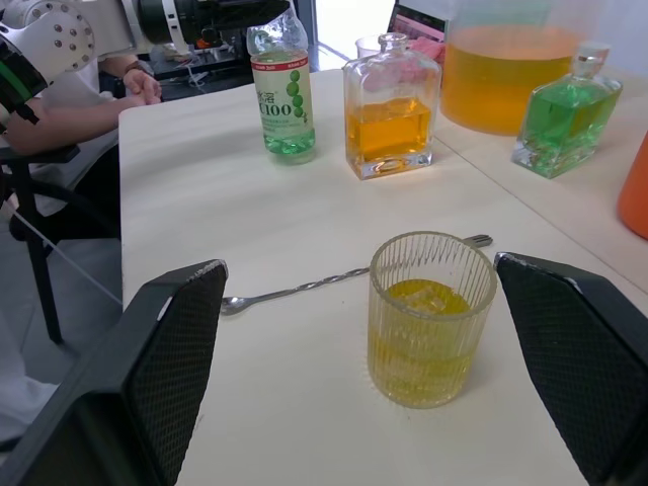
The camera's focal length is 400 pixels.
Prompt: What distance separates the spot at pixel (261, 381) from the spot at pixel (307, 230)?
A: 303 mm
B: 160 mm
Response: B

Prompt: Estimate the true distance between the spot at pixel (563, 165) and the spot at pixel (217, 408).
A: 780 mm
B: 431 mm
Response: B

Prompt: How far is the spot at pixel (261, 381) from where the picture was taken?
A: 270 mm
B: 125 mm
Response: A

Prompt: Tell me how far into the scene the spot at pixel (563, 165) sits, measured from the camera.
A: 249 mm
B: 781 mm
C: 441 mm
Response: C

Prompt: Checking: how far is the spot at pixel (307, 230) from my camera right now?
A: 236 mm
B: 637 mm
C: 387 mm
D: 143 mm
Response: C

